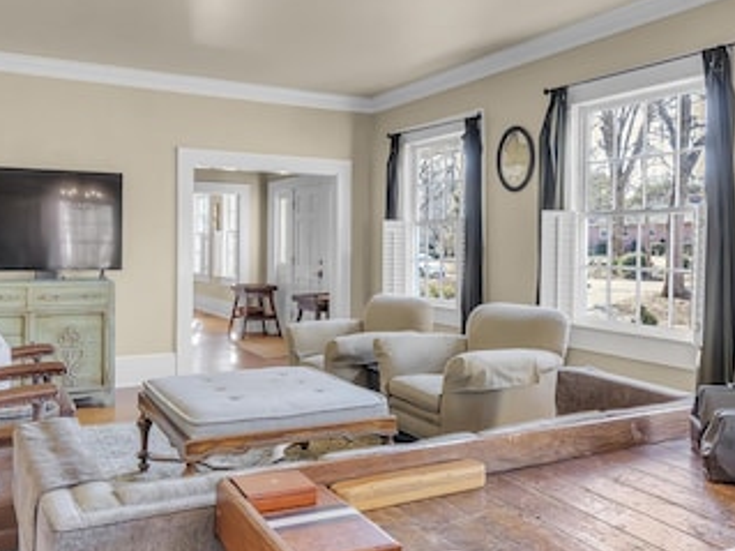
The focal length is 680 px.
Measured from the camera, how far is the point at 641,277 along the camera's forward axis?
4211 mm

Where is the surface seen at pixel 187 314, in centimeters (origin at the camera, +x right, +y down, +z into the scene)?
(-155, 33, 580)

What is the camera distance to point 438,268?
6013mm

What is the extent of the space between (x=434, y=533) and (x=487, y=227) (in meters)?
4.19

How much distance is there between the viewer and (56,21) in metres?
4.21

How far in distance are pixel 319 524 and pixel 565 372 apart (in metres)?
1.49

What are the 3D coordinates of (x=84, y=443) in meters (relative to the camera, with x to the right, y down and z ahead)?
(-0.75, 0.44, 1.78)

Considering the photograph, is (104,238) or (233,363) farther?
(233,363)

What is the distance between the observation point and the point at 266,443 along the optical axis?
2.98 metres

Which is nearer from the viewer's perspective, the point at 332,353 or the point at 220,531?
the point at 220,531

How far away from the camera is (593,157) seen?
177 inches

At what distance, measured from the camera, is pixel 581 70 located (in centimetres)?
444

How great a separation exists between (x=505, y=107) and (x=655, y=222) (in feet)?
4.94

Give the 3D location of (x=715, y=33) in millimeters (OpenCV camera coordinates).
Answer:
(1844, -1294, 3652)

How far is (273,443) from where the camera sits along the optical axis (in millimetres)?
3000

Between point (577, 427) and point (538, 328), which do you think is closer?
point (577, 427)

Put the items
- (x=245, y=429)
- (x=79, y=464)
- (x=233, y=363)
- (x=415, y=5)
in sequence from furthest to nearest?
(x=233, y=363) > (x=415, y=5) > (x=245, y=429) > (x=79, y=464)

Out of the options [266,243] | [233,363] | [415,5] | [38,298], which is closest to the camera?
[415,5]

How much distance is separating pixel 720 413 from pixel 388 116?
5.26m

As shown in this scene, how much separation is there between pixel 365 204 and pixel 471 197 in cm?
160

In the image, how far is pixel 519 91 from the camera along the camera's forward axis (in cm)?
495

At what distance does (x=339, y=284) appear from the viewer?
6648 mm

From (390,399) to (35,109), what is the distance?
3.57m
